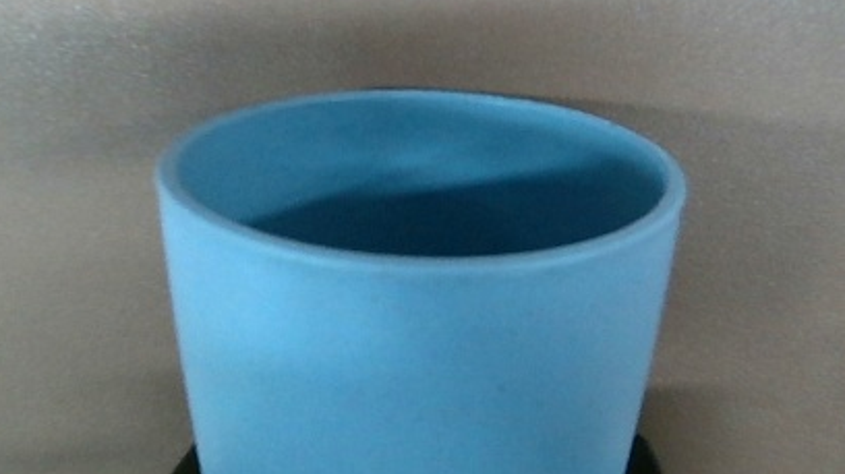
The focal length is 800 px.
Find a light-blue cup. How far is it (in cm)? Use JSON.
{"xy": [421, 274], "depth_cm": 9.8}
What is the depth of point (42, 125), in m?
0.166
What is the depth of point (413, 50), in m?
0.153
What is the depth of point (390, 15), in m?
0.152
